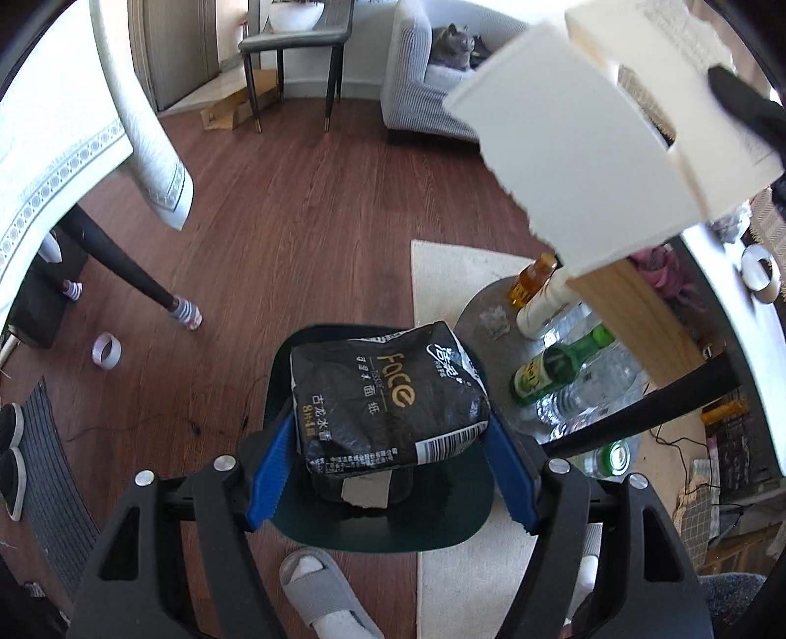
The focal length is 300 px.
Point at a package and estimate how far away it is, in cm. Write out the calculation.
Position in the image: (394, 400)
Edge pixels: (296, 415), (482, 384)
Size in the image = √((482 - 296)² + (415 - 384)²) = 189 px
Physical size ≈ 6.8 cm
Depth = focal length × physical size / size in the image = 300 × 6.8 / 189 = 10.8 cm
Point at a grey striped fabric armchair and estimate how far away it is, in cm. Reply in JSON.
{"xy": [416, 85], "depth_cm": 72.6}
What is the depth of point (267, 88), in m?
1.076
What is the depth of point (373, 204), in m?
0.822
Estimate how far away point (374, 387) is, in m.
0.106
